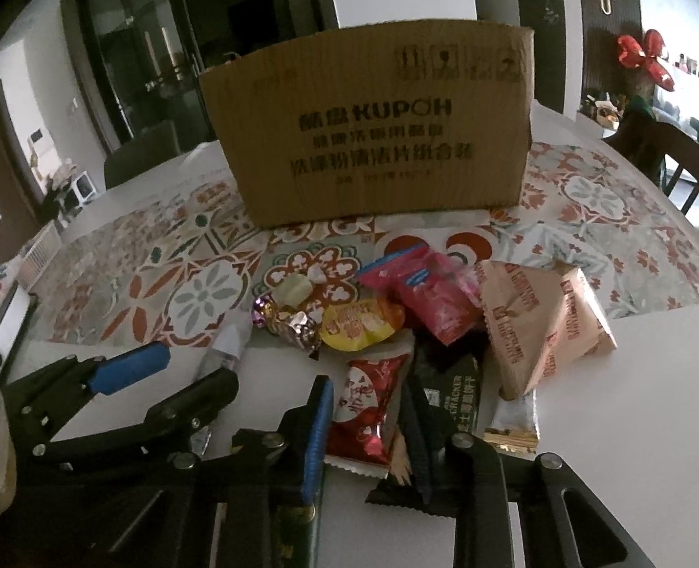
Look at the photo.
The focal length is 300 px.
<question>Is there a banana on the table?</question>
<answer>No, there is no banana on the table.</answer>
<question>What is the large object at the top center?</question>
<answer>It is a brown cardboard box with printed writing.</answer>
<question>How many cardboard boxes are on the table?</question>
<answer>One box</answer>
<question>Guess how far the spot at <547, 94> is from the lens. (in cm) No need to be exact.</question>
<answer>197 centimetres.</answer>
